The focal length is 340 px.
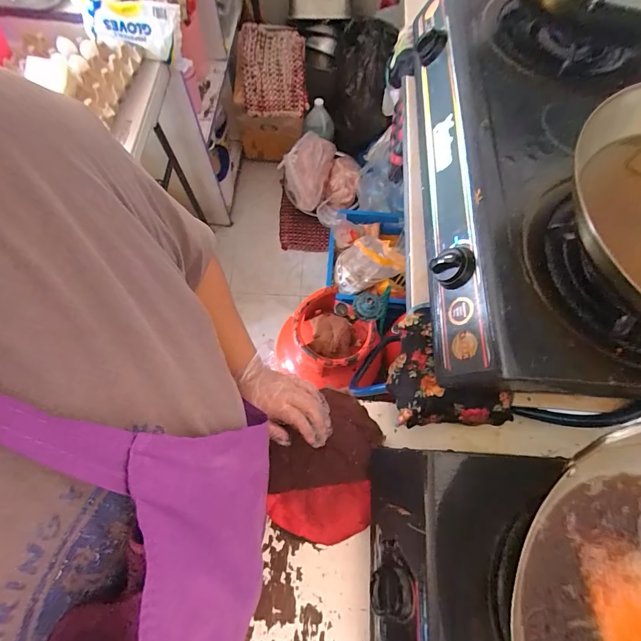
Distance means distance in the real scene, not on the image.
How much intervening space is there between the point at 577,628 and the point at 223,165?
1.56 m

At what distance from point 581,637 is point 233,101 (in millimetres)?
1752

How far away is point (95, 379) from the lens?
6.80 inches

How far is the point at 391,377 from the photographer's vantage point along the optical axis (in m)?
0.47

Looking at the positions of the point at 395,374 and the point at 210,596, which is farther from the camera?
the point at 395,374

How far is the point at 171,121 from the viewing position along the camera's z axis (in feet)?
3.57

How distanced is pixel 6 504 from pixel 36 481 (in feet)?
0.04

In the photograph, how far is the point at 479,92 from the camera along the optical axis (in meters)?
0.49

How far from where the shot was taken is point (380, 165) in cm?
128.0

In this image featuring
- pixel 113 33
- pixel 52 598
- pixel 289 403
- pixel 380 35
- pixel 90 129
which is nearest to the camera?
pixel 52 598

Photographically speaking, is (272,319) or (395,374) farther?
(272,319)

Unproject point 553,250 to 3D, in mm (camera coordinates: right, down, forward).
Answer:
(263, -79, 381)

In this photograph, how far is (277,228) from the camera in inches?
63.74

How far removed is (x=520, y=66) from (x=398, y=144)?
56.3 centimetres

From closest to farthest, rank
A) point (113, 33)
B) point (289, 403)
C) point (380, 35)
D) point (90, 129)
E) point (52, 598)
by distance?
point (52, 598) → point (90, 129) → point (289, 403) → point (113, 33) → point (380, 35)

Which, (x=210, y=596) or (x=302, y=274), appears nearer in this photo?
(x=210, y=596)

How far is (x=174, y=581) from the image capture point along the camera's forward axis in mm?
162

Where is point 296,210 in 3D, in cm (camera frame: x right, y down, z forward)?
(-11.0, -51.5, 157.8)

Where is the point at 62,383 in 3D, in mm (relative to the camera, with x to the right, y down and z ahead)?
(-123, 30, 160)

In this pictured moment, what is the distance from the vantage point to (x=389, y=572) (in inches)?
14.61

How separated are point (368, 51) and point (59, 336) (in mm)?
1629

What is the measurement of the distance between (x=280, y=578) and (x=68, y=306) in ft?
1.42

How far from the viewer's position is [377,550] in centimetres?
39.7
